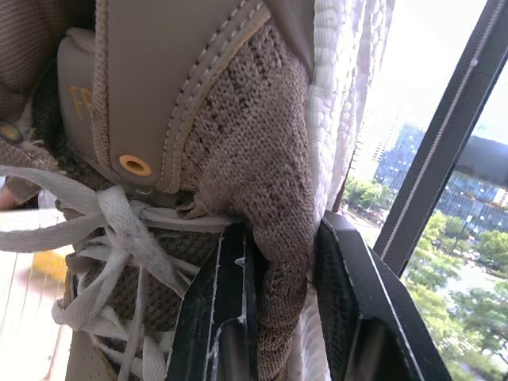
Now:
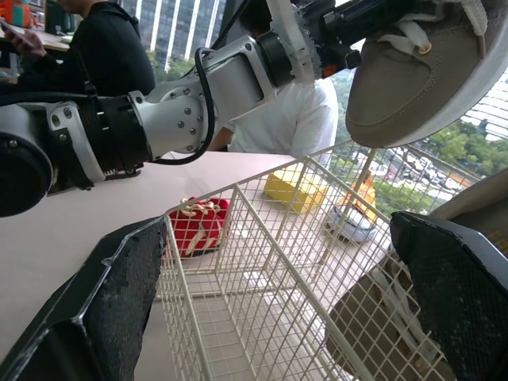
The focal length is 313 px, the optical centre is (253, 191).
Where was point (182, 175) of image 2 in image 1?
out of view
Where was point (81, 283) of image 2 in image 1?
on the gripper
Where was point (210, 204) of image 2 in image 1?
out of view
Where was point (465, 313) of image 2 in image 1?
on the gripper
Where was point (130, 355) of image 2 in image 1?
on the gripper
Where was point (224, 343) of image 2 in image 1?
out of view
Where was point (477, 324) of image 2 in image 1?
on the gripper
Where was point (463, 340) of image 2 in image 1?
on the gripper
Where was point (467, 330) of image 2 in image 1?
on the gripper
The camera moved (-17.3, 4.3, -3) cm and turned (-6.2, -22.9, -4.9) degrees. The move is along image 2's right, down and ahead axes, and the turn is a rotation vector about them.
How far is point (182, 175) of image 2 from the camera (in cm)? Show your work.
Same point in image 1: out of view, so can't triangulate
Estimated depth ≈ 59.4 cm
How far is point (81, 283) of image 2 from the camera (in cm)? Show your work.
Same point in image 1: it moves with the camera, so can't triangulate
Estimated depth ≈ 6.3 cm
